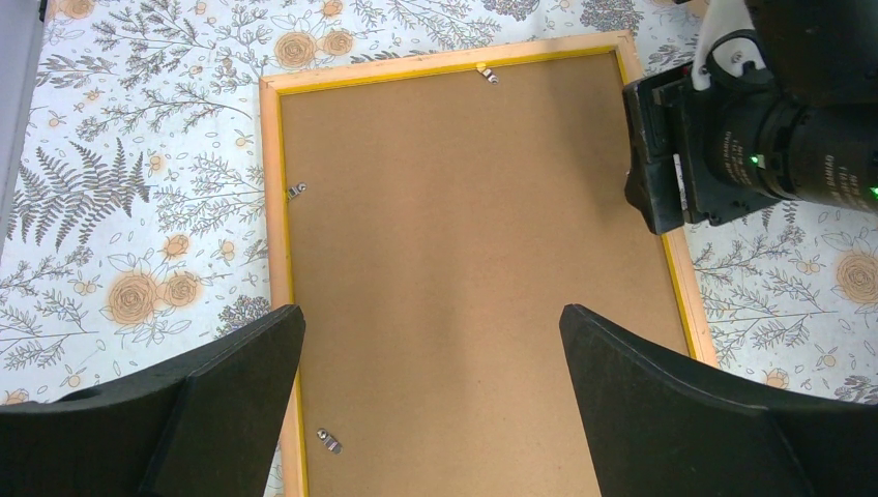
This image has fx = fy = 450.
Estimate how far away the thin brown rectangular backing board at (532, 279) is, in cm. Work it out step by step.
Actual span ≈ 30.9 cm
Edge pixels: (296, 298), (667, 269)
Apparent span = √((667 - 296)² + (298 - 269)²) = 372 px
Distance from the camera = focal length × actual span / apparent span = 450 × 30.9 / 372 = 37.4 cm
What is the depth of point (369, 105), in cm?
40.3
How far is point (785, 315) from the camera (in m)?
0.361
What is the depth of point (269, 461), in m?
0.120
